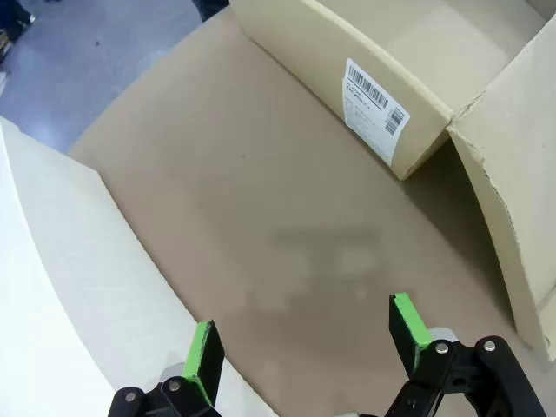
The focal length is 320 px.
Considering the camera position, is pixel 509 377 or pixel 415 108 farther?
pixel 415 108

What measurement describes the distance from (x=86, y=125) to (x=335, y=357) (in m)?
1.79

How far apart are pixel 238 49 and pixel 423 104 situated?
8.59 inches

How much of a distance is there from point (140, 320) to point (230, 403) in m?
0.09

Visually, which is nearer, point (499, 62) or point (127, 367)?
point (127, 367)

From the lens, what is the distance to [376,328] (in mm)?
233

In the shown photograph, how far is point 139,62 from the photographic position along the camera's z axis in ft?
4.87

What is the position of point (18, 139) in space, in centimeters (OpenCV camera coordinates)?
(-19.5, -5.6, 17.5)

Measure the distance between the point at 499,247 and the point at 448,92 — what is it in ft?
0.53

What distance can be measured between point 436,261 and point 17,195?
301 mm

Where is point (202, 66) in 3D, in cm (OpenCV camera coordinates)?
(-7.7, -15.0, 29.2)

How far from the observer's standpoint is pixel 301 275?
249 millimetres

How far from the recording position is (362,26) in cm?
26.6

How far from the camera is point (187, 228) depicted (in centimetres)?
27.2

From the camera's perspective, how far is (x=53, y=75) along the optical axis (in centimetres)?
163.7

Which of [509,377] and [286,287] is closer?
[509,377]

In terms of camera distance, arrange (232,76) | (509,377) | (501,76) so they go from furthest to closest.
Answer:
(232,76) → (501,76) → (509,377)

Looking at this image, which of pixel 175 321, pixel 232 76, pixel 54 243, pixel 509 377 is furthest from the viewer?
pixel 232 76

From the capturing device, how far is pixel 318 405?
23.2cm

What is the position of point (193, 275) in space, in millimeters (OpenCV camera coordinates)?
(-74, 54, 266)

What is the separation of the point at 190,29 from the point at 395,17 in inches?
61.18

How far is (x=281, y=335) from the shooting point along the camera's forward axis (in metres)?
0.25

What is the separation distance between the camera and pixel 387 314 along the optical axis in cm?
23.3
